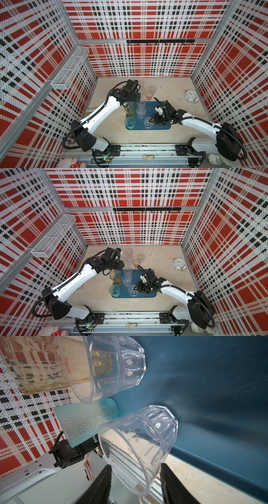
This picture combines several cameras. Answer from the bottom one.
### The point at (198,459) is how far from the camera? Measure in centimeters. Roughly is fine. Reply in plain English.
The point at (198,459) has a depth from the camera of 13 cm.

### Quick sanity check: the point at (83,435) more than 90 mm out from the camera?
yes

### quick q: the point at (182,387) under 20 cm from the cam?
yes

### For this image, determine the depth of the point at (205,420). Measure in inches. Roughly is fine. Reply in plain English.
In this image, the depth of the point at (205,420) is roughly 5 in.

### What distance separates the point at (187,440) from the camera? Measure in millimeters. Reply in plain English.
The camera sees the point at (187,440) at a depth of 140 mm.

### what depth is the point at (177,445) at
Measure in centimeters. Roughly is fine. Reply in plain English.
Relative to the camera, the point at (177,445) sits at a depth of 15 cm.

